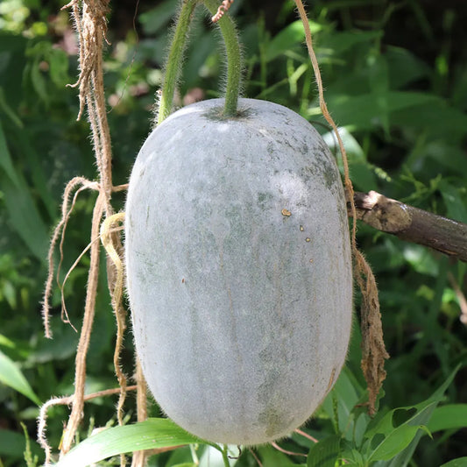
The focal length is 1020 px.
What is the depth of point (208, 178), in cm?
75.5
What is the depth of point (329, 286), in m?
0.780
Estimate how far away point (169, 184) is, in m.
0.766
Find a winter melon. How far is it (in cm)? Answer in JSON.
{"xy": [238, 270], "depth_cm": 75.4}
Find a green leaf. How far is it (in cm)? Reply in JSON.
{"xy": [128, 441], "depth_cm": 90.7}
